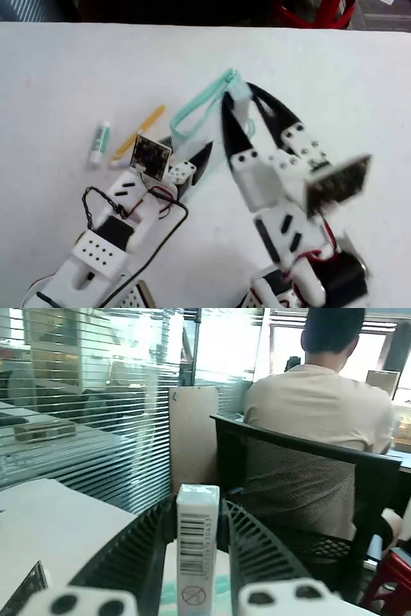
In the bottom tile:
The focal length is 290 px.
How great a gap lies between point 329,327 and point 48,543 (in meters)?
0.88

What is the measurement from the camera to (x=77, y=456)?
1036 millimetres

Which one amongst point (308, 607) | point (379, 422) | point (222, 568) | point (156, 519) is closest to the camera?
point (308, 607)

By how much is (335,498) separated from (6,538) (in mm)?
757

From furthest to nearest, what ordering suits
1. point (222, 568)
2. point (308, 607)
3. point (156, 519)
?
point (222, 568)
point (156, 519)
point (308, 607)

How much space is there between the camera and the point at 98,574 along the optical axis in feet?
0.27

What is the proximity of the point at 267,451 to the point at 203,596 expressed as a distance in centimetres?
70.9

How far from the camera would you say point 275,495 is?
845 millimetres

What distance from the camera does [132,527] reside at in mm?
101

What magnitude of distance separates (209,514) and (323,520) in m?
0.77

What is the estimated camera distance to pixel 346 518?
0.80 meters

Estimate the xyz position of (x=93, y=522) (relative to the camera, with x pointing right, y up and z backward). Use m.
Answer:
(-0.259, -0.131, -0.635)

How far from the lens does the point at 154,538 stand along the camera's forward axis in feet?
0.32

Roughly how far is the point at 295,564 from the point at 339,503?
768 mm

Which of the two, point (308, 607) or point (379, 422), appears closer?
point (308, 607)

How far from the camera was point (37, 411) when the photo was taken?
0.88 m

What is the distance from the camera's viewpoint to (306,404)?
2.779 feet

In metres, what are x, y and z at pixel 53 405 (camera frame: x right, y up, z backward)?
(-0.503, 0.180, -0.917)

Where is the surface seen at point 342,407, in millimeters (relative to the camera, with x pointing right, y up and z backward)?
(365, 153, -816)

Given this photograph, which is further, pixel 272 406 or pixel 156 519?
pixel 272 406

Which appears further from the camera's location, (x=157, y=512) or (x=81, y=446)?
(x=81, y=446)

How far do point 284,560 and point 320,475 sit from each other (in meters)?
0.73

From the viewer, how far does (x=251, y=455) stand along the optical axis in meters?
0.87
